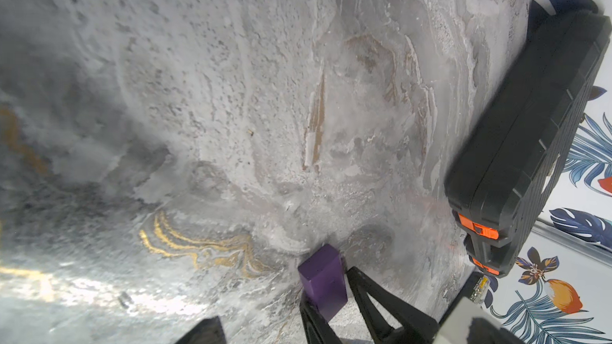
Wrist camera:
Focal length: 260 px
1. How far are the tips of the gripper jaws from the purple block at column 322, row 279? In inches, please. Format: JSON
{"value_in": 3.6}
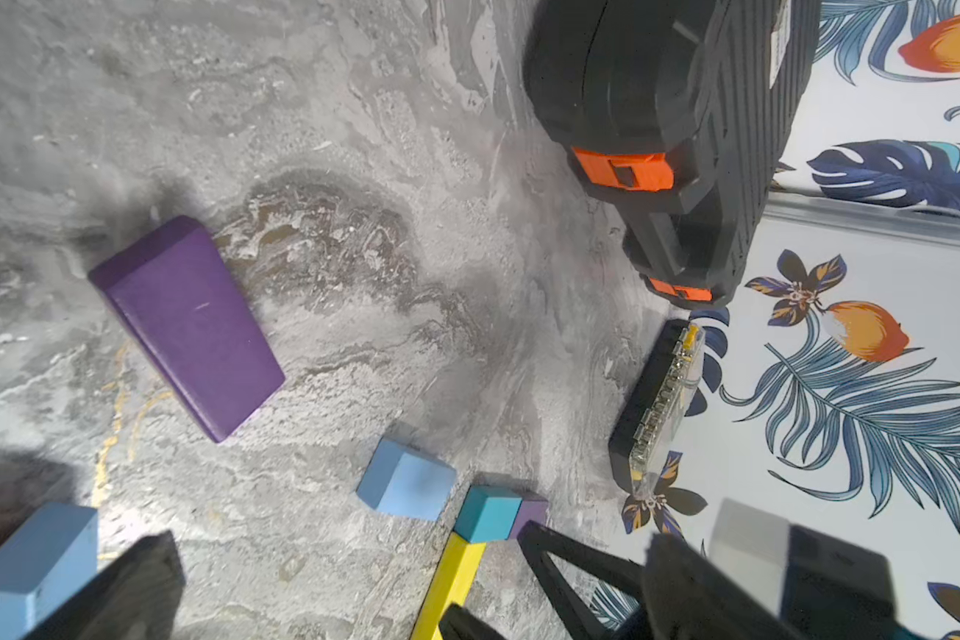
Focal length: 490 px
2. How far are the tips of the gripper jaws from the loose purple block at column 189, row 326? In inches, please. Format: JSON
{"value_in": 3.3}
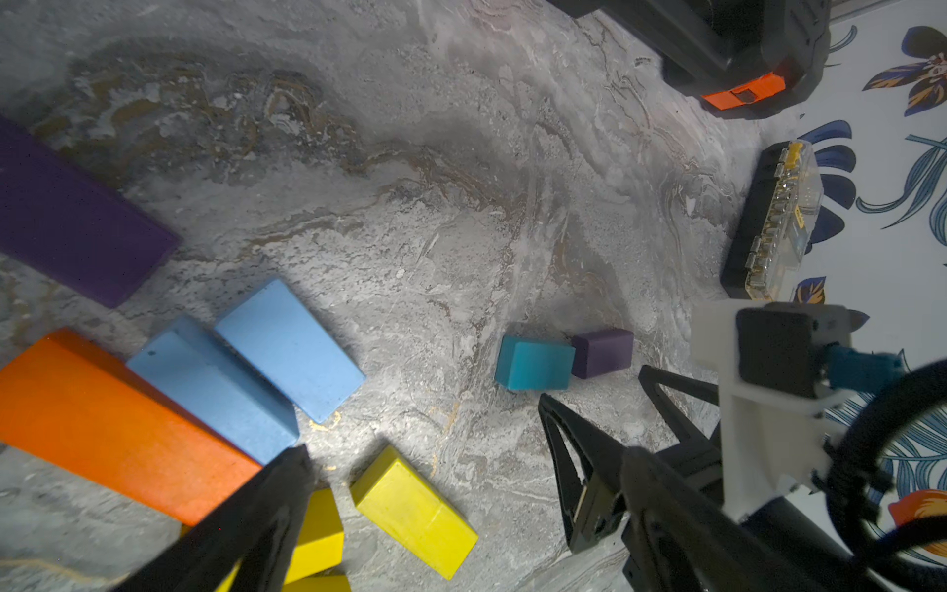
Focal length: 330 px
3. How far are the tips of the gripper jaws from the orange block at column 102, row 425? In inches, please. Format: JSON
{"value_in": 4.9}
